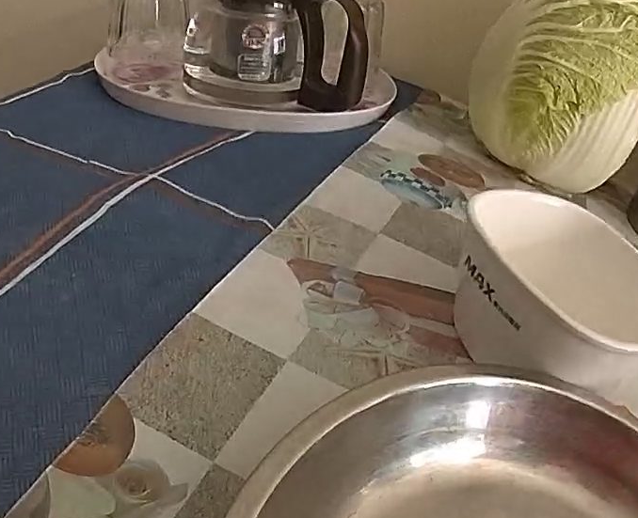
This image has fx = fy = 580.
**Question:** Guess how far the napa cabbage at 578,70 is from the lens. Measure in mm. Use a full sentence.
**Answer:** The napa cabbage at 578,70 is at a depth of 376 millimetres.

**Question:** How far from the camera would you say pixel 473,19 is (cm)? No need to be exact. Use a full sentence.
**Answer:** From where the picture was taken, pixel 473,19 is about 55 centimetres away.

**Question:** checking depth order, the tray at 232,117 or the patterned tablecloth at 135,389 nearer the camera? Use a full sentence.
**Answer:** Between the tray at 232,117 and the patterned tablecloth at 135,389, the lens is nearest to the patterned tablecloth.

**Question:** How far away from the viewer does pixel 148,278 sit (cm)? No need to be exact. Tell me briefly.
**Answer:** The camera sees pixel 148,278 at a depth of 26 centimetres.

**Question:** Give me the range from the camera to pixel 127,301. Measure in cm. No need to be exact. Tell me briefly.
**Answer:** Looking through the camera, pixel 127,301 is about 25 centimetres away.

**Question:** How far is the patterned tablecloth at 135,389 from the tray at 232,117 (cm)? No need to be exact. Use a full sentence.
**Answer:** The Euclidean distance from the patterned tablecloth at 135,389 to the tray at 232,117 measures 26 centimetres.

